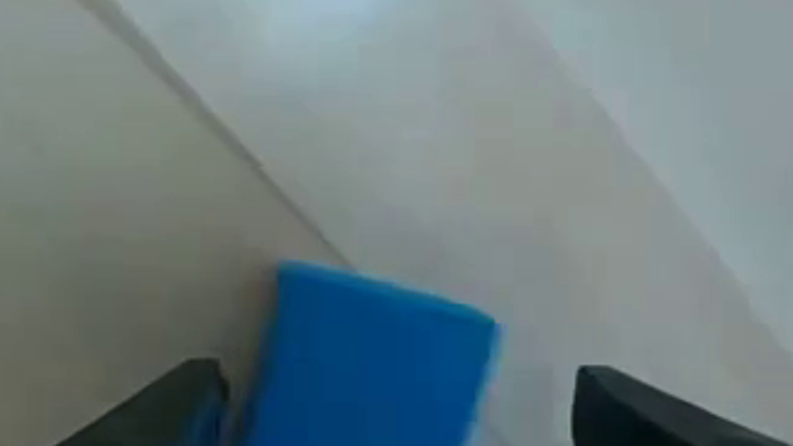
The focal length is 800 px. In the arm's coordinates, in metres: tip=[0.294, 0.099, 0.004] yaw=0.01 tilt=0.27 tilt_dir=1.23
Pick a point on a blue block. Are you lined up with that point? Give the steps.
Blue block: at (375, 366)
Where the gripper would land: (406, 397)
Error right in the picture ≈ -0.004 m
Error up in the picture ≈ 0.005 m
Picture right, in the arm's axes = (cos(yaw), sin(yaw)) = (cos(0.01), sin(0.01)) = (1.000, 0.010)
Picture up, in the arm's axes = (-sin(yaw), cos(yaw)) = (-0.010, 1.000)
Move = error right × picture right + error up × picture up = -0.004 × (1.000, 0.010) + 0.005 × (-0.010, 1.000) = (-0.004, 0.005) m
New position = tip + move = (0.294, 0.099) + (-0.004, 0.005) = (0.290, 0.104) m
Length of the move = √((-0.004)² + 0.005²) = 0.006 m
Lined up (within 0.02 m)? 0.006 < 0.02, so yes
